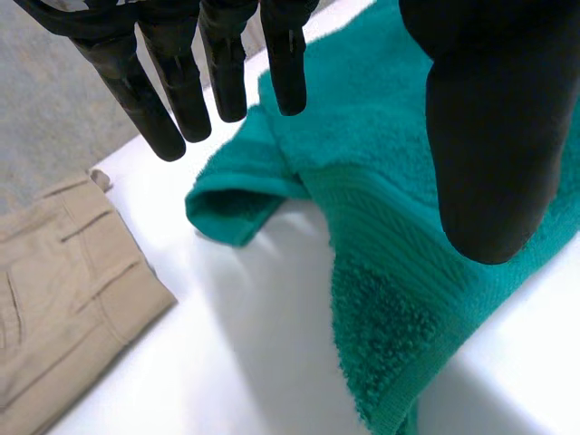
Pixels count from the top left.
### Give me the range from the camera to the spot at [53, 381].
Approximately 7.5 inches.

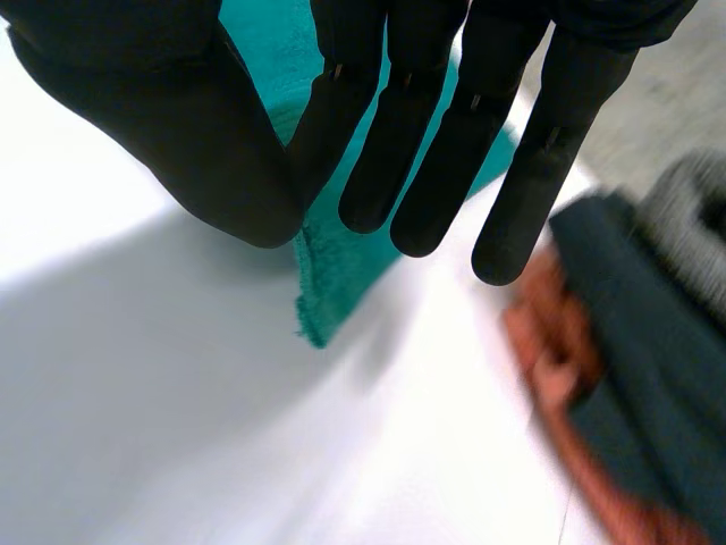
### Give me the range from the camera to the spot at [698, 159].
Approximately 7.3 inches.

